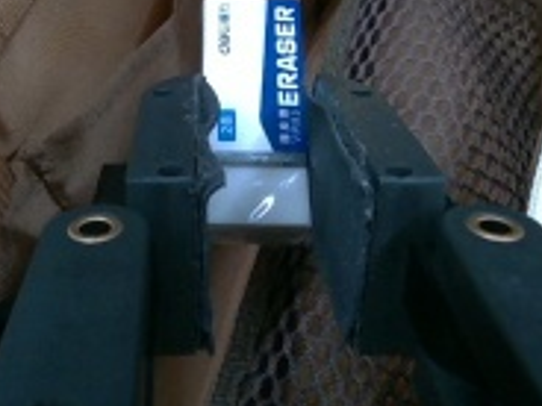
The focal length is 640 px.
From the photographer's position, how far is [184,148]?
0.292 feet

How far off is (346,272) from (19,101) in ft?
0.196

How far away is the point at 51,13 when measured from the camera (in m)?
0.108

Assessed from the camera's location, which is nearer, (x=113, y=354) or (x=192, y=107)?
(x=113, y=354)

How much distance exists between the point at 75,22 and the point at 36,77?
0.050ft

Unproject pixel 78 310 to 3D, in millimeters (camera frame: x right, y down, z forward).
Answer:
(-19, 11, 63)

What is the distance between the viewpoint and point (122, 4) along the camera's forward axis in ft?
0.425

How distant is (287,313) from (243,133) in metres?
0.034

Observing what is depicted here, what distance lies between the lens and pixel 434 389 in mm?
81

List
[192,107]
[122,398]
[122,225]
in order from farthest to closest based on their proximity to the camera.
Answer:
[192,107], [122,225], [122,398]

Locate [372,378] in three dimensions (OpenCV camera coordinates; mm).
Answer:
(17, 30, 114)

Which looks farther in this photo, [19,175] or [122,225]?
[19,175]

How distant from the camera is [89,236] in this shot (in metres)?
0.077

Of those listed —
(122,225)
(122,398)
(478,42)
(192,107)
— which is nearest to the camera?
(122,398)

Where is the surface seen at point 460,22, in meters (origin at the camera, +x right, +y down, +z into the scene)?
(0.040, -0.039, 0.138)

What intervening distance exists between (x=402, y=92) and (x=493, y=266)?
72 mm

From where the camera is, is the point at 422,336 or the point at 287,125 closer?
the point at 422,336

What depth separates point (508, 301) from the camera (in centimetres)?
6.7

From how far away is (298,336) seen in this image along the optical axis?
0.123 metres

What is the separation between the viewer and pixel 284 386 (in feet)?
0.393

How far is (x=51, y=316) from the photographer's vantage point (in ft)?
0.204

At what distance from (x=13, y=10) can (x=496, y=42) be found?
3.71 inches
